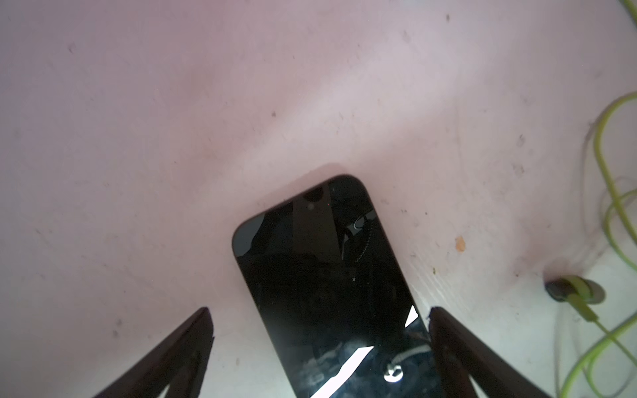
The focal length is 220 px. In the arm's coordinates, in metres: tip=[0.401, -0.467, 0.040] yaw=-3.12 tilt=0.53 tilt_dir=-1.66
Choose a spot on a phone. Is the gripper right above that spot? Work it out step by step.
Phone: pixel (319, 267)
Spot straight below the gripper: (317, 300)
Error right in the image ~ 0.001 m
Error up in the image ~ 0.017 m
Image right, in the arm's axes = (cos(yaw), sin(yaw)) = (cos(-3.12), sin(-3.12)) = (-1.000, -0.022)
Image up, in the arm's axes = (-sin(yaw), cos(yaw)) = (0.022, -1.000)
Move = error right * image right + error up * image up = 0.001 * (-1.000, -0.022) + 0.017 * (0.022, -1.000) = (-0.001, -0.017) m
Target = tip + move = (0.401, -0.467) + (-0.001, -0.017) = (0.400, -0.484) m
Distance to move = sqrt((-0.001)**2 + (-0.017)**2) = 0.017 m
Lined up (within 0.02 m)? 0.017 < 0.02, so yes
